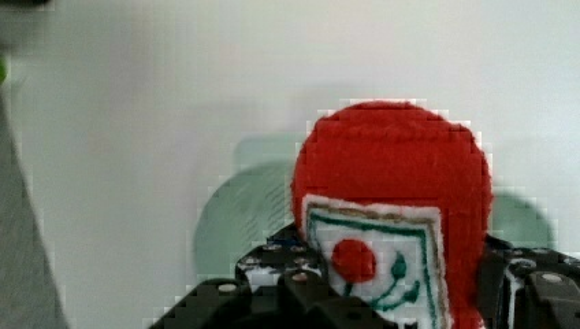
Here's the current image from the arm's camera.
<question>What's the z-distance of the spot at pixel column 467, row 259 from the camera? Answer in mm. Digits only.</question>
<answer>135</answer>
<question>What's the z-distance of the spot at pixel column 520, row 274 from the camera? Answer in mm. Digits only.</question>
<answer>117</answer>
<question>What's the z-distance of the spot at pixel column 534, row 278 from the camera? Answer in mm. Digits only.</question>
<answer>112</answer>
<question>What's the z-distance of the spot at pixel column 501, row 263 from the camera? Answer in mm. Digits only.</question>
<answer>125</answer>
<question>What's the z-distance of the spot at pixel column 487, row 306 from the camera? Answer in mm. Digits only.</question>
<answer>132</answer>
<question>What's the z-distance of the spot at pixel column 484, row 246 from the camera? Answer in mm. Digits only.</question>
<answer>138</answer>
